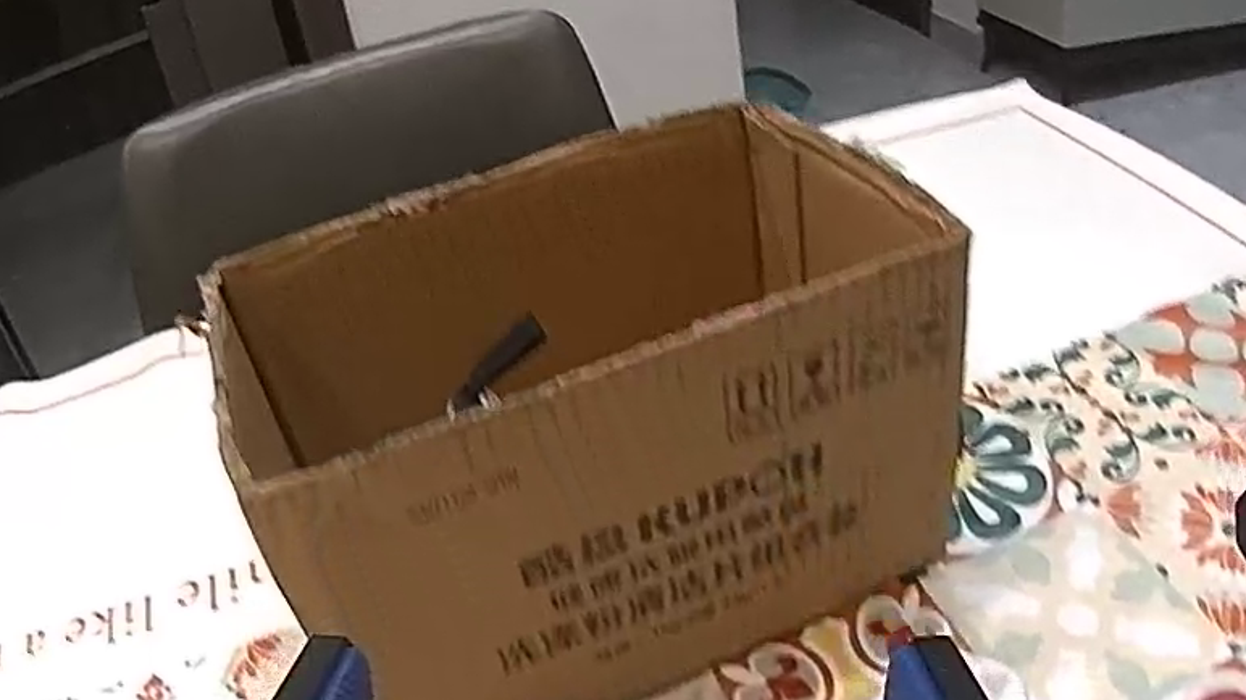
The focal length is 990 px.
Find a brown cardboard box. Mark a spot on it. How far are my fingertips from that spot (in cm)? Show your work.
Where the fingertips would meet: pixel (626, 658), depth ≈ 13.1 cm
Brown cardboard box: pixel (723, 442), depth ≈ 29.2 cm
Forward = object depth - fingertip depth = 29.2 - 13.1 = 16.1 cm
Right of the fingertips ≈ 2.8 cm
Down from the fingertips ≈ -2.2 cm
Distance = √(forward² + right² + down²) = √(16.1² + 2.8² + (-2.2)²) = 16.5 cm
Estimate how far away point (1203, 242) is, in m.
0.535
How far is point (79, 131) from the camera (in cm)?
291.3
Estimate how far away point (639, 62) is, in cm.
148.8
